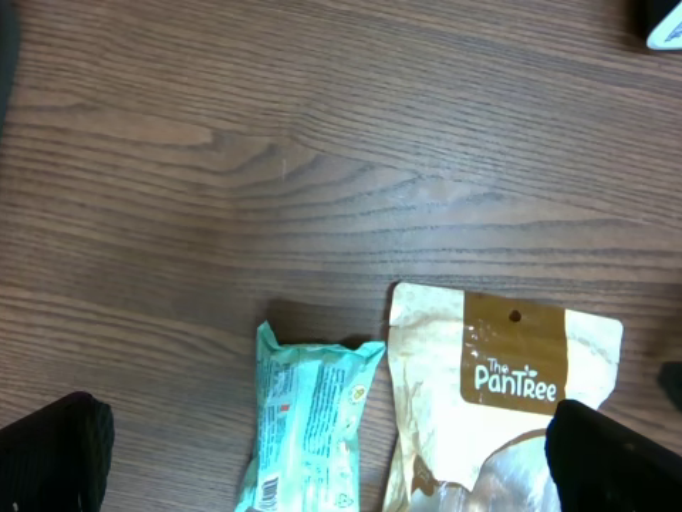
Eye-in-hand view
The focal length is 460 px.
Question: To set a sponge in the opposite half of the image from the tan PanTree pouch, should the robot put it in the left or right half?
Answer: left

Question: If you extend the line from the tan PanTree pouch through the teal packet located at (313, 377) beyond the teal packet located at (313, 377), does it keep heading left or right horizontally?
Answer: left

